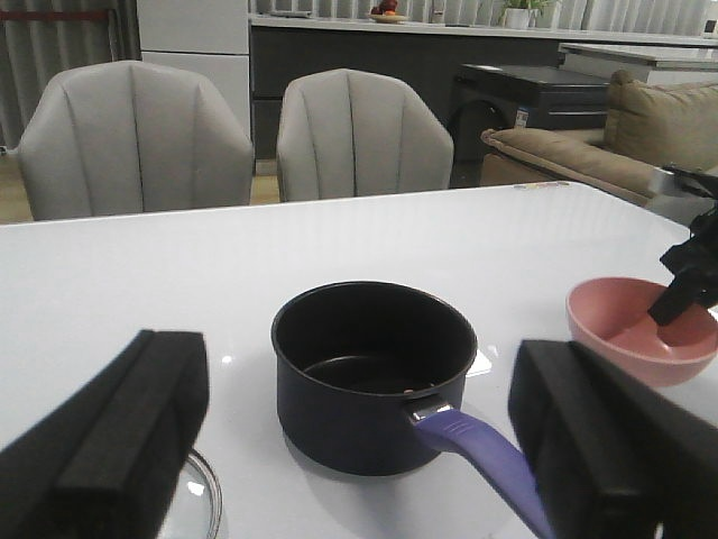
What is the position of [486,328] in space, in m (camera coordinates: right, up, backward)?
(0.145, -0.097, -0.635)

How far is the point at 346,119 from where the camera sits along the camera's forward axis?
57.33 inches

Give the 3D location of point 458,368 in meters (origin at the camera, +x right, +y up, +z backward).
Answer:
(0.081, -0.103, -0.455)

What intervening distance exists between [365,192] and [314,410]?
3.702 ft

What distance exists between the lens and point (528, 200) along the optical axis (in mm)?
1063

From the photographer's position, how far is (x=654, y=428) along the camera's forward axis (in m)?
0.075

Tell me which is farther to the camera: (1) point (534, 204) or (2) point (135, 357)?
(1) point (534, 204)

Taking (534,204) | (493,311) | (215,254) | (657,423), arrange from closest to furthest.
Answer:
(657,423) → (493,311) → (215,254) → (534,204)

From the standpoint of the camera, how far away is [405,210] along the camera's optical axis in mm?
970

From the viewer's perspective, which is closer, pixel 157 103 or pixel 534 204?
pixel 534 204

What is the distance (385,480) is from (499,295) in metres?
0.347

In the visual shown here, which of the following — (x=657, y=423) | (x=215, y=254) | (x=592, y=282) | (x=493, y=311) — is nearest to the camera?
(x=657, y=423)

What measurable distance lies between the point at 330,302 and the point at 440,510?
20.0cm

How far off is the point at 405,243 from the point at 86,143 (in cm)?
80.7

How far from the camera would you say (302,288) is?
69.5cm

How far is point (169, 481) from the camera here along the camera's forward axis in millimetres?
86

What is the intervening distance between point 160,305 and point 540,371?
602 millimetres

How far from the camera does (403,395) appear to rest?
38.2 cm

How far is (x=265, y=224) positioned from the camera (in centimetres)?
87.8

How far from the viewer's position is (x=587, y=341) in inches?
20.24

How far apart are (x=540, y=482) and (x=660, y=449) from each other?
0.023 meters

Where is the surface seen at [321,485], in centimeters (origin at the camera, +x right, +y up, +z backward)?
(-2.9, -18.1, -41.6)

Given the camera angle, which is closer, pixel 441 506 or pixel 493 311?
pixel 441 506
